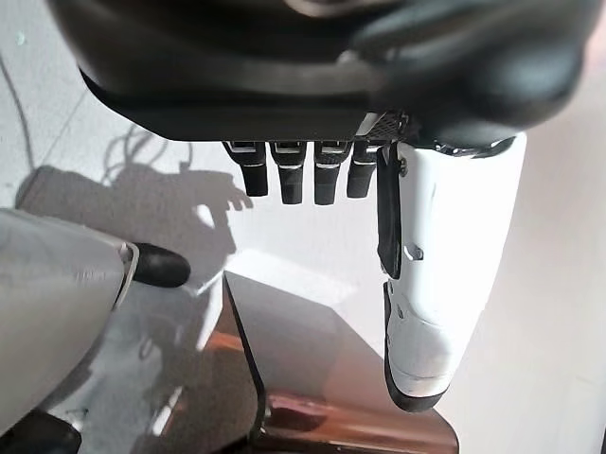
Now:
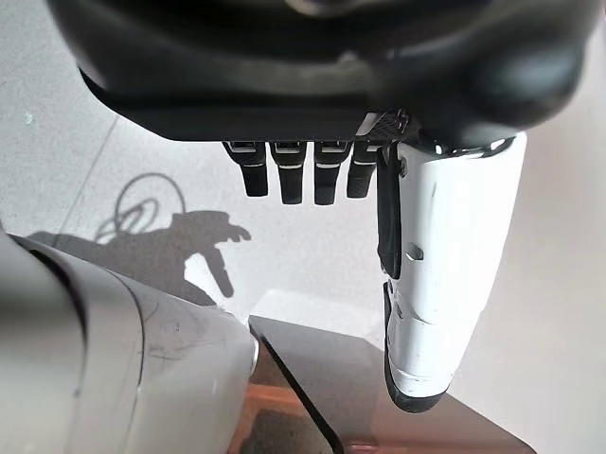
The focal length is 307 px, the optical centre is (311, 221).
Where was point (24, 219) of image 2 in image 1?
[9, 144]
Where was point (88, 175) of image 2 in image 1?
[77, 107]
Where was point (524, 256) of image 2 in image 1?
[509, 255]
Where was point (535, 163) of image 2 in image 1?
[544, 163]
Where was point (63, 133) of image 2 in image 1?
[55, 60]
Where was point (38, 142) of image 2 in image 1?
[28, 65]
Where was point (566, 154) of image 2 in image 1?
[579, 160]
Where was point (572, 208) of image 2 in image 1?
[571, 216]
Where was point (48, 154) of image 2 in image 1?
[38, 80]
